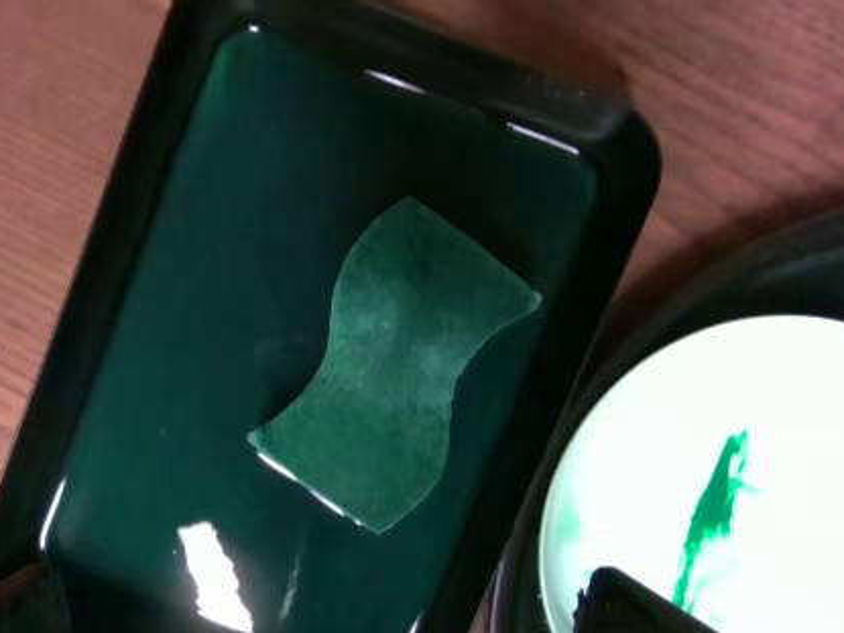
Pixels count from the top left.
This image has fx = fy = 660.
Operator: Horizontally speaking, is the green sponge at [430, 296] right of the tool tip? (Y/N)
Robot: Y
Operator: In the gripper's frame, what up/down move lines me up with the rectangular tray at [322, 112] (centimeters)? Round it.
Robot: It's 5 centimeters up in the gripper's frame.
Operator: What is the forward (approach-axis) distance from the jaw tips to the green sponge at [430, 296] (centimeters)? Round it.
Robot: 17 centimeters from the fingertips.
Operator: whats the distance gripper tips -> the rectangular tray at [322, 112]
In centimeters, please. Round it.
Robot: Estimated at 23 centimeters.
